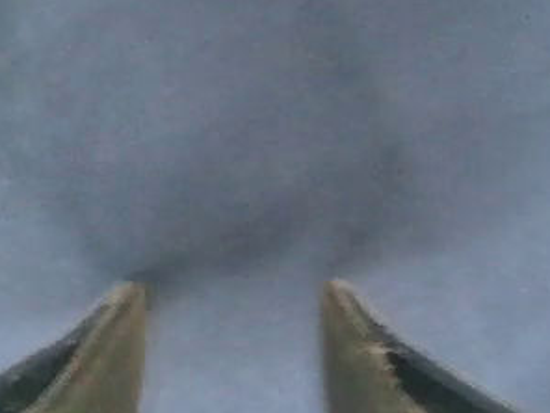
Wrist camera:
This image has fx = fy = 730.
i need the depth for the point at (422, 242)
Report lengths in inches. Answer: I'd estimate 6.2 in.
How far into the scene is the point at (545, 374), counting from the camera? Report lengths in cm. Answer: It's roughly 19.0 cm from the lens.
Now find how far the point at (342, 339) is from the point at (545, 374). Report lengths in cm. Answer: 10.0 cm
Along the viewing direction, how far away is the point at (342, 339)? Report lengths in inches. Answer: That's 4.4 in.
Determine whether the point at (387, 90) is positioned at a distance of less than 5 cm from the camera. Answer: no
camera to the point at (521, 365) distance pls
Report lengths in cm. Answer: 18.6 cm or so.
